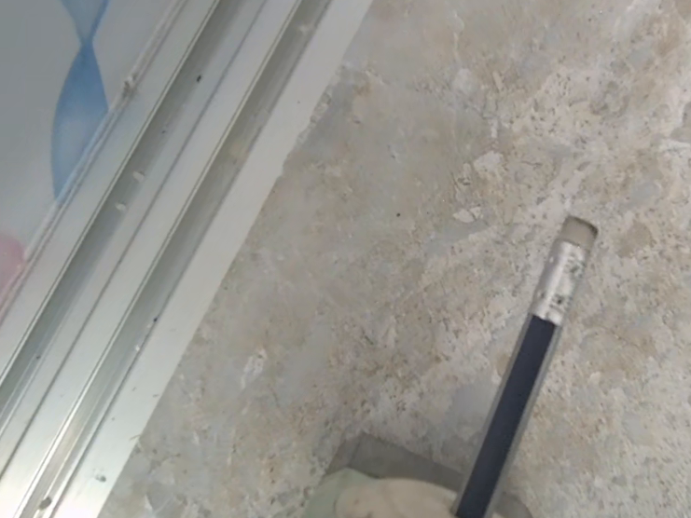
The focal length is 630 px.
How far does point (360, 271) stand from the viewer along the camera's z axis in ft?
0.610

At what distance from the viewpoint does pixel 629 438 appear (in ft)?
0.556

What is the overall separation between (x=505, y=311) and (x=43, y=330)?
0.149 meters

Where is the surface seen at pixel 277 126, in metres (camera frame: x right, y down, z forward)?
(-0.019, -0.038, 0.198)

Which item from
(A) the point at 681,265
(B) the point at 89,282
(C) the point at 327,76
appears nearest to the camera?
(A) the point at 681,265

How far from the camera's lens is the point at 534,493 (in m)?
0.173

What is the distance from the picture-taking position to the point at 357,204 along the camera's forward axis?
18.7 centimetres

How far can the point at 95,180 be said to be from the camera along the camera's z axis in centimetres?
24.5

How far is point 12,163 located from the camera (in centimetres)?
22.0

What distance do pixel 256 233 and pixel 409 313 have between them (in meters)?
0.049

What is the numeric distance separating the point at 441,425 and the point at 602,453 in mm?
47

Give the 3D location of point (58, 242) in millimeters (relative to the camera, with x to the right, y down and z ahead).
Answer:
(-94, -6, 243)

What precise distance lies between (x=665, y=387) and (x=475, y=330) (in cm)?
5.8

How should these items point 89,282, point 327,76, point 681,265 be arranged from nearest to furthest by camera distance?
point 681,265, point 327,76, point 89,282

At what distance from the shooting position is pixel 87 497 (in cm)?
19.7

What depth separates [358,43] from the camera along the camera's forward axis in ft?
0.625

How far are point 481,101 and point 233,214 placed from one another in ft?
0.262

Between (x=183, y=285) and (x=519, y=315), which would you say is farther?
(x=183, y=285)

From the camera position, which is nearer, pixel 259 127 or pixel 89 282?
pixel 259 127

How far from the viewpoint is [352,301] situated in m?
0.186

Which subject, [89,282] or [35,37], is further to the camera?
[89,282]

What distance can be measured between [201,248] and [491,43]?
0.104 metres

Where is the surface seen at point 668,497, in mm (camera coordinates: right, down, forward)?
(92, 65, 167)
